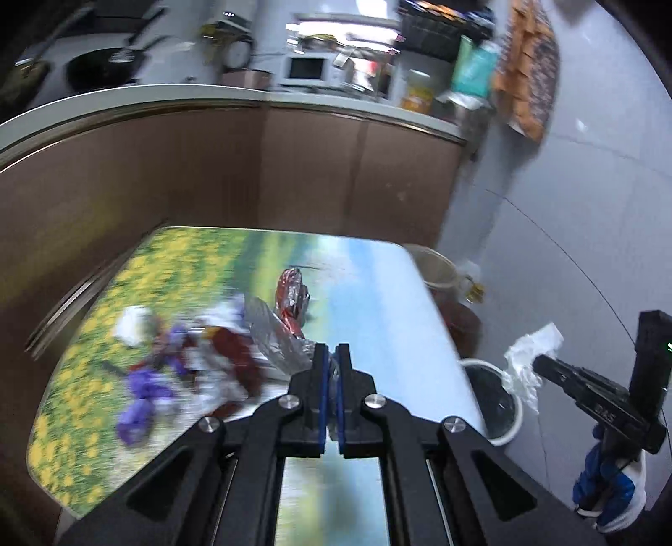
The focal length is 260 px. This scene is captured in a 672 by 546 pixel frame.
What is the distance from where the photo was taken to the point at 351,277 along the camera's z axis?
1.502ft

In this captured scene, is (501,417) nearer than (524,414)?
No

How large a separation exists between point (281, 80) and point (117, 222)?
4.704 ft

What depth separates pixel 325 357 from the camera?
111mm

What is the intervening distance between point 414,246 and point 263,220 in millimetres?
763

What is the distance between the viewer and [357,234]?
123.5cm

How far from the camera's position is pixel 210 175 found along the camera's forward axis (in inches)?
29.83

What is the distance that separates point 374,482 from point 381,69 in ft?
5.761

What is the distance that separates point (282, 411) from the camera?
0.072m

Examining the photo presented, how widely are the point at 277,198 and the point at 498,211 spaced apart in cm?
99.8

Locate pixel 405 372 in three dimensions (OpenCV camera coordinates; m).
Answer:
(0.094, 0.116, 0.311)

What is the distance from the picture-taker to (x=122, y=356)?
247 mm

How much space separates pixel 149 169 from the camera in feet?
1.571

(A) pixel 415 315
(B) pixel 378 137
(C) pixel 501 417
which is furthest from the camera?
(B) pixel 378 137

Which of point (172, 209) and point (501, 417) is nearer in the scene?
point (501, 417)

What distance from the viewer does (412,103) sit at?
1.185 meters

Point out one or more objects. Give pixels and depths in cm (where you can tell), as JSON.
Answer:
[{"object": "crinkled foil wrapper", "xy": [290, 336]}, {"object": "flower-print table", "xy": [378, 286], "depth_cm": 44.9}]

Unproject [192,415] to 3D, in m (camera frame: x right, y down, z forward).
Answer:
(-0.149, 0.142, 0.219)
